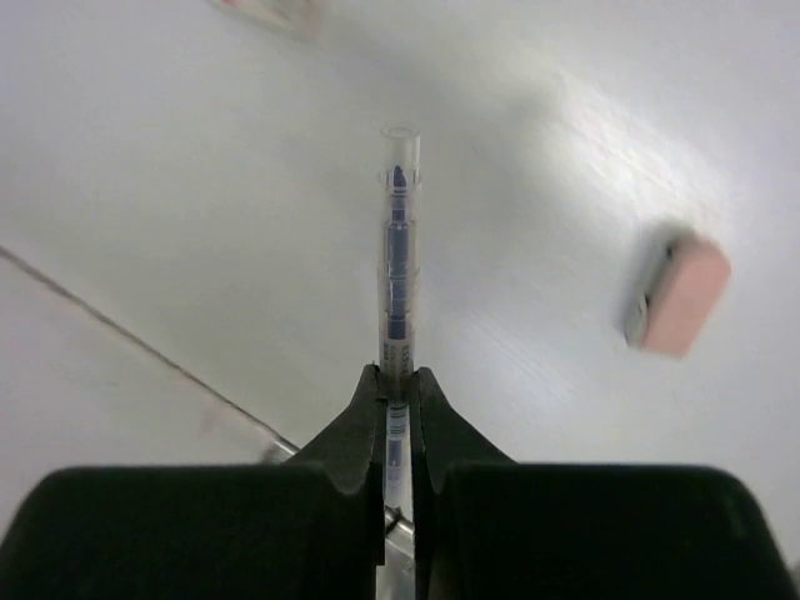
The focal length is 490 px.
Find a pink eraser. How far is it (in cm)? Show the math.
Pixel: (676, 294)
Edges: (642, 349), (708, 239)
Span in pixels = √((708 - 642)² + (349 - 239)²) = 128 px
Real span ≈ 6.0 cm
Distance = focal length × real span / span in pixels = 490 × 6.0 / 128 = 23.0 cm
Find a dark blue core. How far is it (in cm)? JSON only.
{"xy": [398, 269], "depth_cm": 11.4}
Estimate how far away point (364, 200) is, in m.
0.278
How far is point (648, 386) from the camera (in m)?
0.283
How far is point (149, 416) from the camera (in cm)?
36.5
